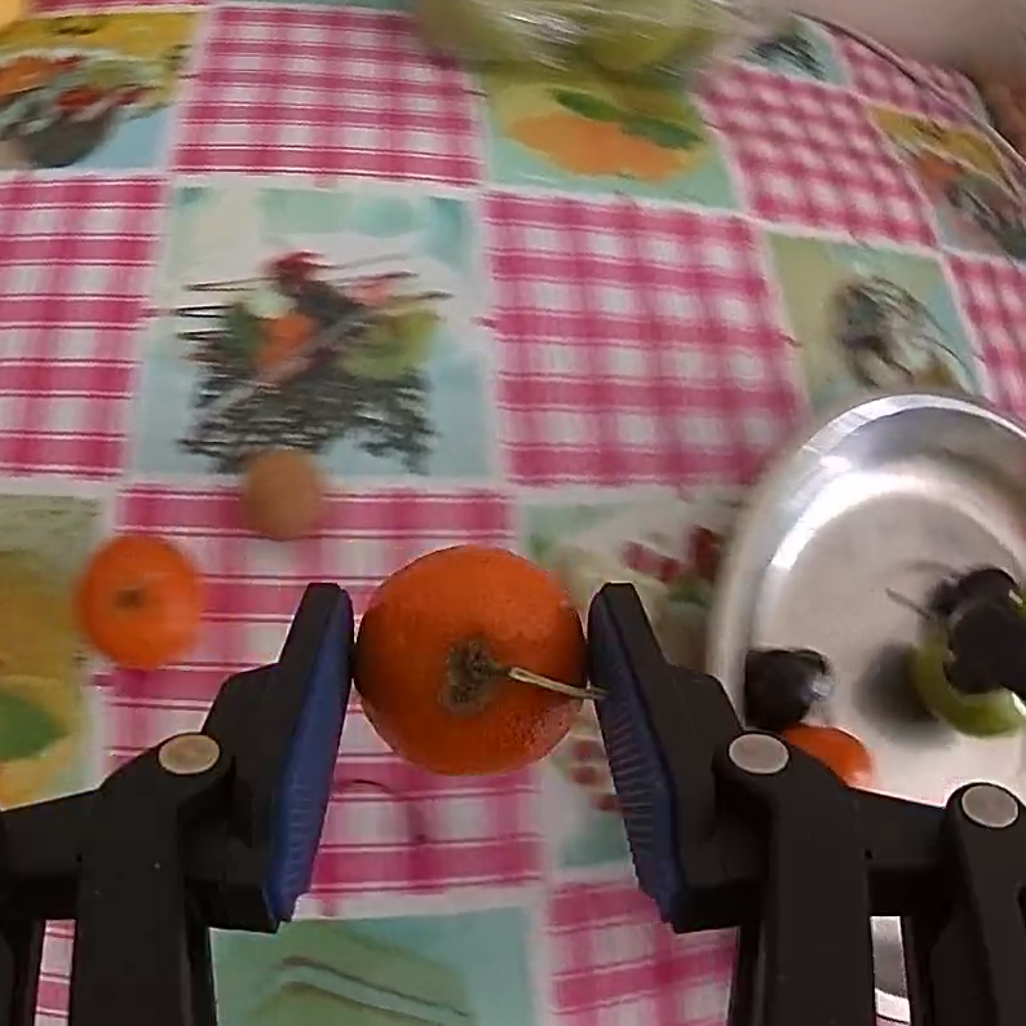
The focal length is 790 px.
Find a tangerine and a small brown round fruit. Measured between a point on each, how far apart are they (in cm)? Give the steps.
Tangerine: pixel (455, 620), depth ≈ 11.0 cm
Small brown round fruit: pixel (283, 486), depth ≈ 22.1 cm
Gap across the image ≈ 5.1 cm
Depth gap = 22.1 - 11.0 = 11.1 cm
Straight-line distance = √(gap across the image² + depth gap²) = √(5.1² + 11.1²) = 12.2 cm
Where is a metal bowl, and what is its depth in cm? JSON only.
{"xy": [921, 486], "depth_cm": 28.4}
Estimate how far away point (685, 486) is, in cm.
26.9
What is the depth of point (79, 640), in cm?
20.8
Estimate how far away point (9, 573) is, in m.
0.21
